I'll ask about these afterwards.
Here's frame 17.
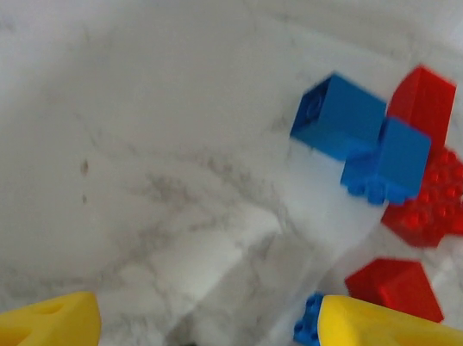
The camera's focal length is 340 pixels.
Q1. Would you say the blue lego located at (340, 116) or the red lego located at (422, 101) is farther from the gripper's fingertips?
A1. the red lego

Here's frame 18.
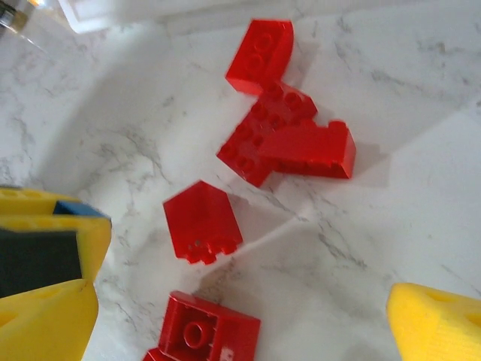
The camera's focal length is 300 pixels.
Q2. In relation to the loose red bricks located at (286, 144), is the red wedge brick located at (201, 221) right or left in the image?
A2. left

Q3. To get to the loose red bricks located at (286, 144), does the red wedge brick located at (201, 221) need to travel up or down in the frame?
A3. up

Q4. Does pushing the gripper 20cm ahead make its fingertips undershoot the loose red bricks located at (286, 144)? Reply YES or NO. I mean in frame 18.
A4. NO

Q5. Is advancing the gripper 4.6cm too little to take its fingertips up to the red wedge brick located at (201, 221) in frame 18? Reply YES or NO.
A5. YES

